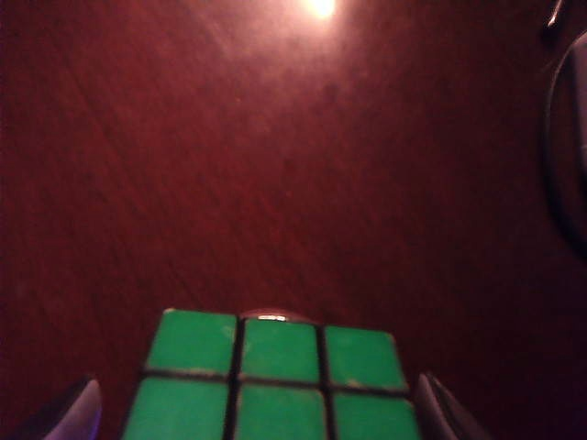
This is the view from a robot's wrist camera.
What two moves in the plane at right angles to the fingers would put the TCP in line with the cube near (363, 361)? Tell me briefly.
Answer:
I'd say 0.9 in to the right and 0.2 in up.
